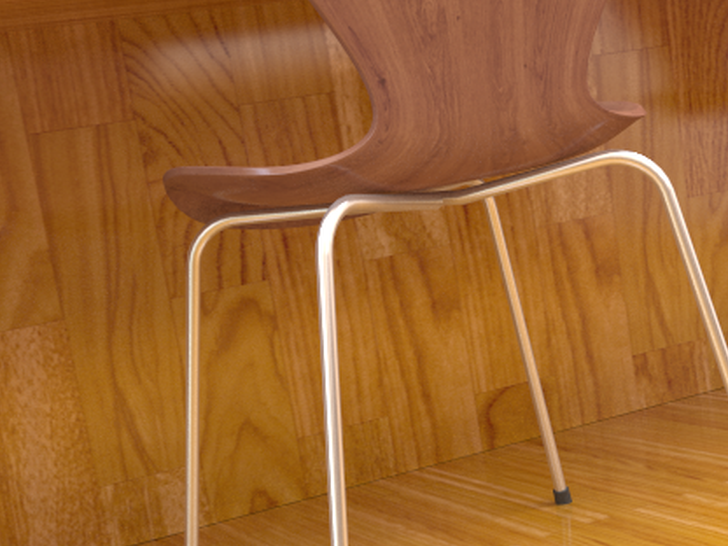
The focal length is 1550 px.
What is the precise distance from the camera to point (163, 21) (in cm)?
172

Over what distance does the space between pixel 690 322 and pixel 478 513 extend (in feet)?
1.81

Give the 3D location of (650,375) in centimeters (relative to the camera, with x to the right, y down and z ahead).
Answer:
(37, 13, 199)

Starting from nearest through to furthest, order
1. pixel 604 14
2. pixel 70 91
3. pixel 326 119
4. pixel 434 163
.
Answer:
pixel 434 163
pixel 70 91
pixel 326 119
pixel 604 14

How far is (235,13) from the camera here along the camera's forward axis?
5.74 feet

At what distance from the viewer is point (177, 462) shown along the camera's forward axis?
1.73 m

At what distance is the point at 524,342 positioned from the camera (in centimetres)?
153

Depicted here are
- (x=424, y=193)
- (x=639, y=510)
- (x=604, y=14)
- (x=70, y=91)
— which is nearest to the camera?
(x=424, y=193)

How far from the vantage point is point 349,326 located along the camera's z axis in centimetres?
181

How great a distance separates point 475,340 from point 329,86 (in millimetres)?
349

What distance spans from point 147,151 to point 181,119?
0.05 m

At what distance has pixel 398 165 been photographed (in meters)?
1.15

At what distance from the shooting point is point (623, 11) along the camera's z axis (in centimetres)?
196

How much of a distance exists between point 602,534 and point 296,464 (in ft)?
1.52

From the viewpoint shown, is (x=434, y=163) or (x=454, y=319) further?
(x=454, y=319)

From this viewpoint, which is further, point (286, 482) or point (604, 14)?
point (604, 14)

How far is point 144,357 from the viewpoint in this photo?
1.71 metres

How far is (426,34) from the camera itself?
1132 millimetres

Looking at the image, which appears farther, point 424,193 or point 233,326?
point 233,326

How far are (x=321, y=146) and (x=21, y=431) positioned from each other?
461 mm

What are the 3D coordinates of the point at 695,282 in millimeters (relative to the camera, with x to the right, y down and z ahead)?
(266, 7, 1232)

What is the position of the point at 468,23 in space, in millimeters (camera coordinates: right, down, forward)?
(76, -180, 1143)

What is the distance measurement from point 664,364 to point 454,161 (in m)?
0.91
